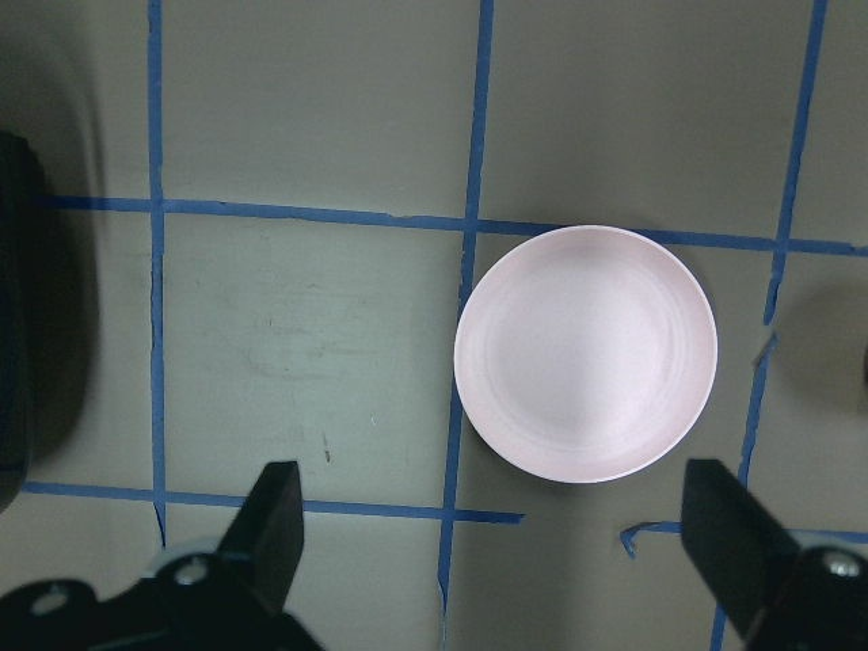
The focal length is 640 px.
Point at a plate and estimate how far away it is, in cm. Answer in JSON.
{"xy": [583, 353], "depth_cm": 49.6}
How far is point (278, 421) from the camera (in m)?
0.51
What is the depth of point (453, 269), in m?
0.49
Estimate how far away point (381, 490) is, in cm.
52.1
